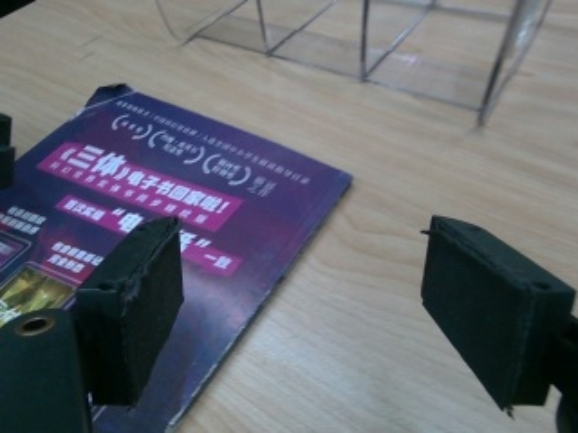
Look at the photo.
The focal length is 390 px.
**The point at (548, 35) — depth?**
10.9 in

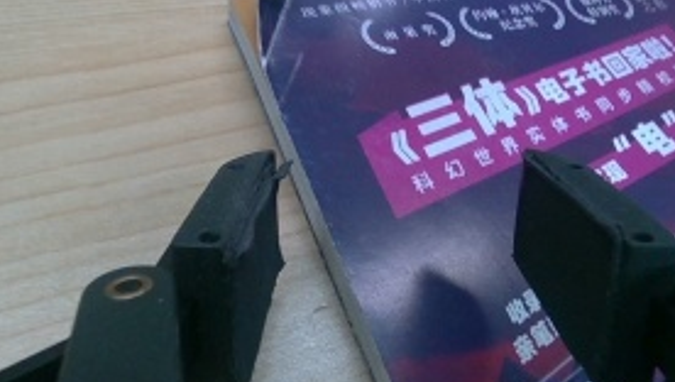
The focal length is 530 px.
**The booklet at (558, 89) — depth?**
6.0 in

